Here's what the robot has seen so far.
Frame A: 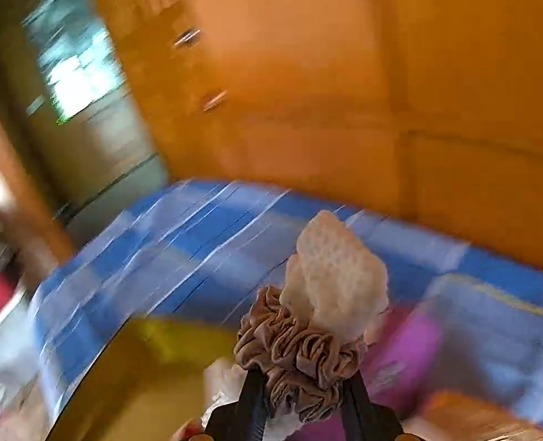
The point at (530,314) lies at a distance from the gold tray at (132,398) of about 49.5 centimeters.
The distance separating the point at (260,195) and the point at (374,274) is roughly 58.9 centimeters.
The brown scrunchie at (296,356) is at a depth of 10.1 centimeters.
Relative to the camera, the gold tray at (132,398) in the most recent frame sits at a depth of 37.0 centimeters.
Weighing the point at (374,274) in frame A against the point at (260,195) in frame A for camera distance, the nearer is the point at (374,274) in frame A.
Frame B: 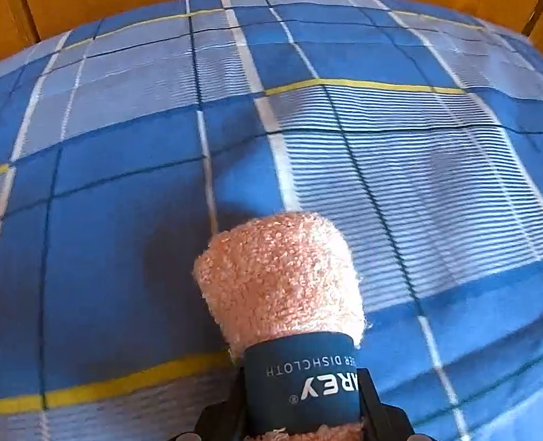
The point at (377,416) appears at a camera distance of 7.6 centimeters.
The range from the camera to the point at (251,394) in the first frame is 9.0 centimeters.
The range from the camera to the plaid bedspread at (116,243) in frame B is 15.0 centimeters.
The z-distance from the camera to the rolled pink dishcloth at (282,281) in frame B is 10.4 centimeters.
